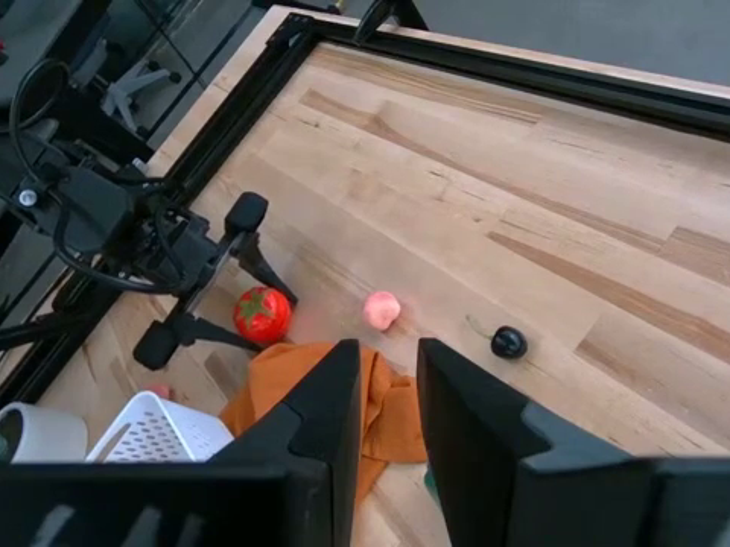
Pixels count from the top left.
| the tomato near [262, 312] span across | 0.06 metres. |
| distance between the pink ball near [384, 309] and the tomato near [262, 312] | 0.12 metres. |
| the tomato near [262, 312] range from camera | 0.46 metres. |
| the pink ball near [384, 309] z-depth | 0.42 metres. |
